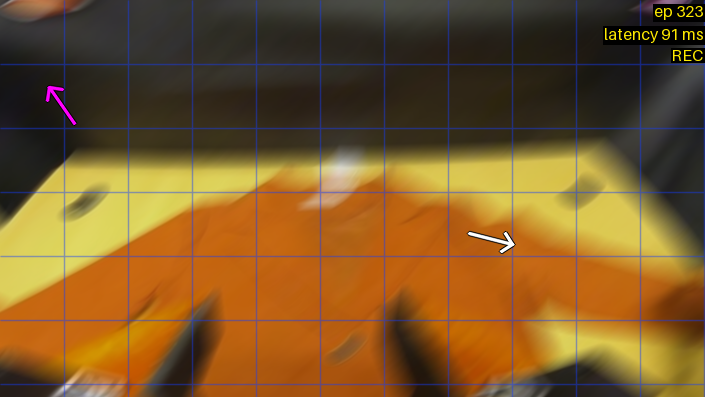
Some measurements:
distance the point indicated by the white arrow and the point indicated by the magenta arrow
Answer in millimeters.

About 720 millimetres

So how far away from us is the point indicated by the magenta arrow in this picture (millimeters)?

About 419 millimetres

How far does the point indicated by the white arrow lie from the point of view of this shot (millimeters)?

About 443 millimetres

